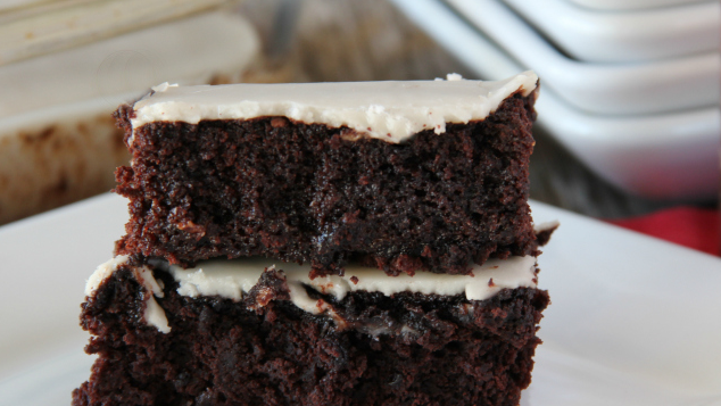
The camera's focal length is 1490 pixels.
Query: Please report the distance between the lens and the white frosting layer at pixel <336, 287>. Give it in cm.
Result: 23.4
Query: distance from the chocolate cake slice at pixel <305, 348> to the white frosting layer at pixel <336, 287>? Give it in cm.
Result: 1.2
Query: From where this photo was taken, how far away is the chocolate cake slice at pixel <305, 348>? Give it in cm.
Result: 23.8
